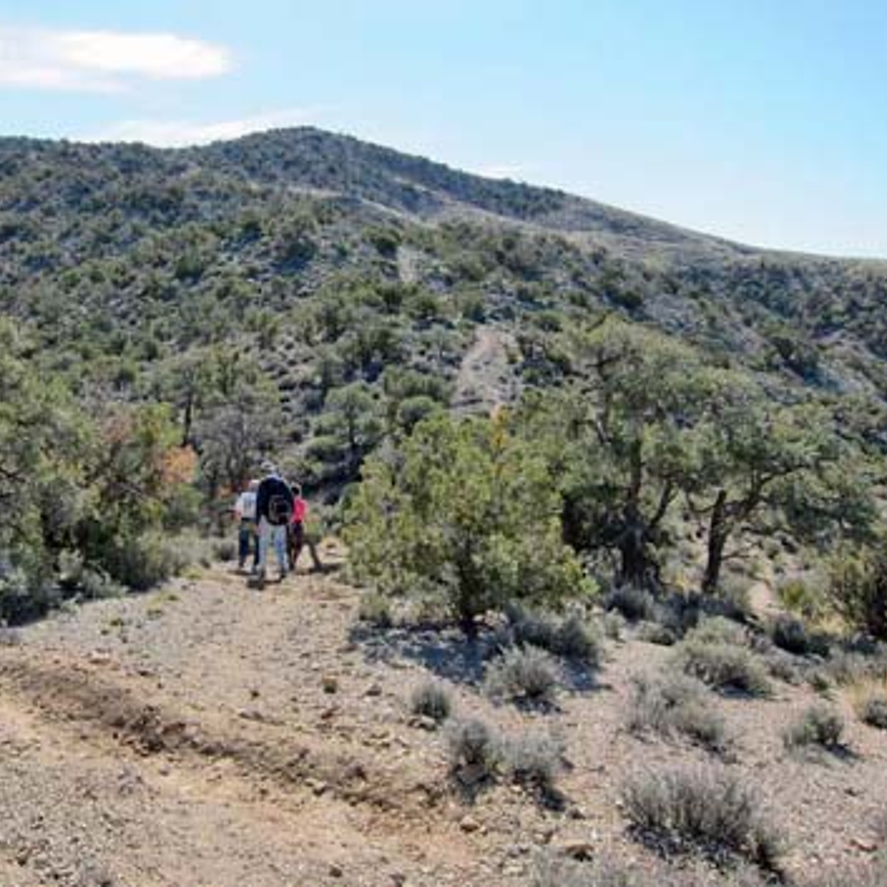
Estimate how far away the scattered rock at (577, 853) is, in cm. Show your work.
Edges: (557, 851), (594, 851)
Physical size ≈ 26.0 cm
Size in pixels = 594 - 557 = 37 px
Focal length ≈ 930 px
Depth = focal length × physical size / size in pixels = 930 × 26.0 / 37 = 653.5 cm
